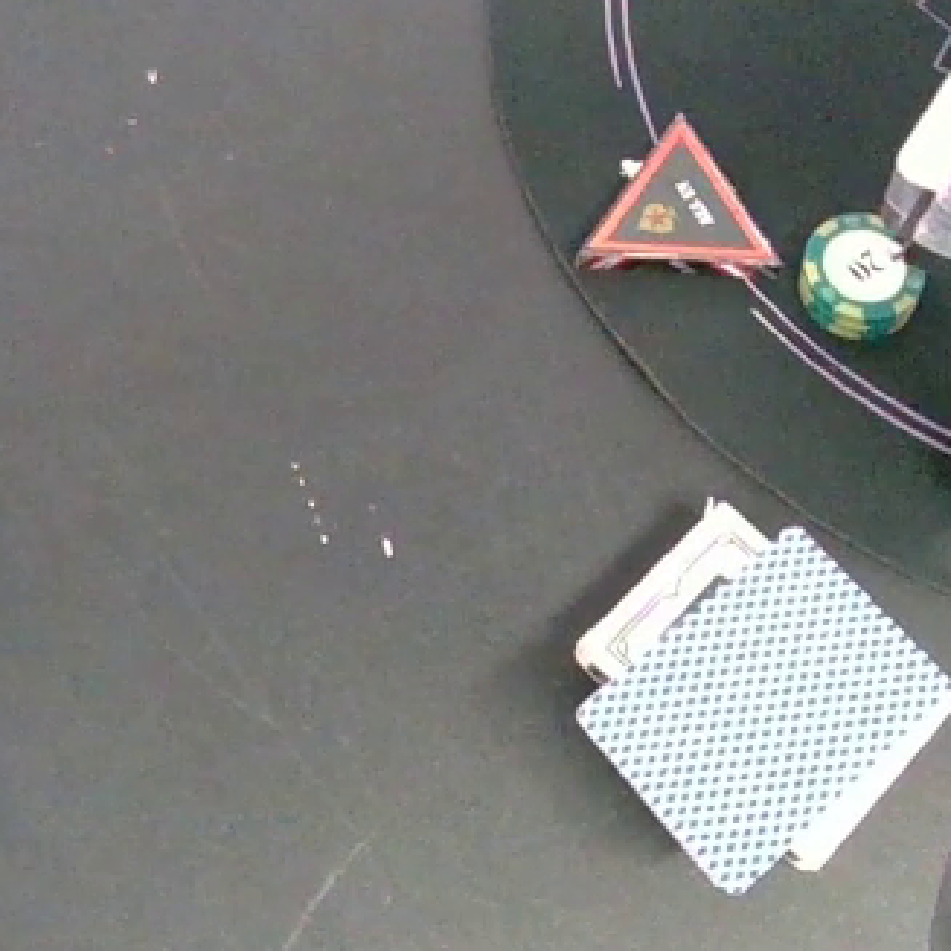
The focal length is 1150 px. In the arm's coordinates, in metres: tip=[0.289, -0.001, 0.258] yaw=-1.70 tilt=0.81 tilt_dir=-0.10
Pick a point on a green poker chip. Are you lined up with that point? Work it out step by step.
Green poker chip: pixel (862, 289)
Going straight down, the gripper lands at: (442, 919)
Offset right in the picture: about 0.137 m
Offset up in the picture: about 0.194 m
Picture right, in the arm's axes = (cos(yaw), sin(yaw)) = (cos(-1.70), sin(-1.70)) = (-0.129, -0.992)
Picture up, in the arm's axes = (-sin(yaw), cos(yaw)) = (0.992, -0.129)
Move = offset right * picture right + offset up * picture up = 0.137 * (-0.129, -0.992) + 0.194 * (0.992, -0.129) = (0.175, -0.161) m
Target = tip + move = (0.289, -0.001) + (0.175, -0.161) = (0.464, -0.162) m
Length of the move = sqrt(0.175^2 + (-0.161)^2) = 0.238 m
Lined up (within 0.02 m)? 0.238 >= 0.02, so no
